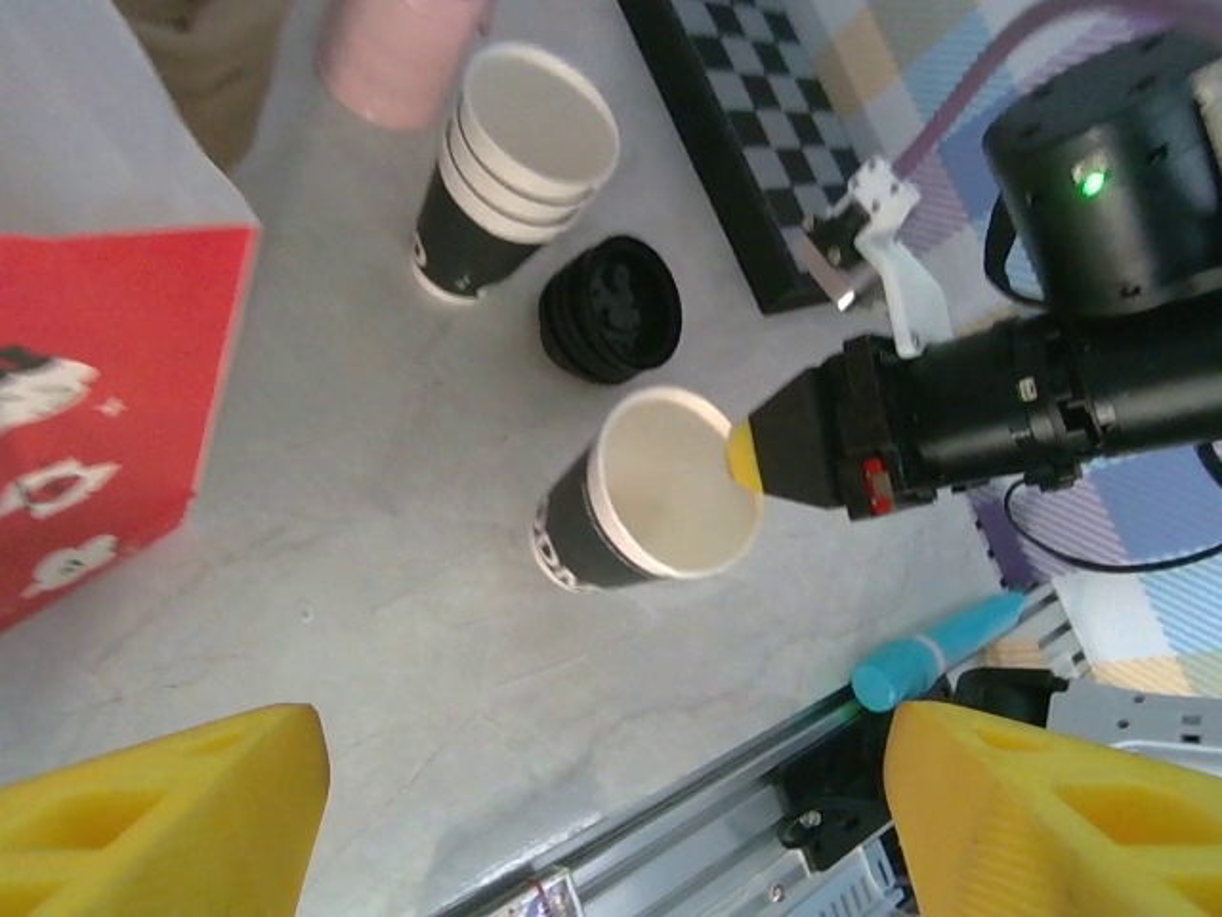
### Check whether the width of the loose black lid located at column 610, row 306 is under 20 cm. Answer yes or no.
yes

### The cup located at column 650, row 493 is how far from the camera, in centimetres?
36.5 cm

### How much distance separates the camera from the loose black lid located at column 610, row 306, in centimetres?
49.9 cm

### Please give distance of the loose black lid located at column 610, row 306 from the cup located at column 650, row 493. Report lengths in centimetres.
17.9 cm

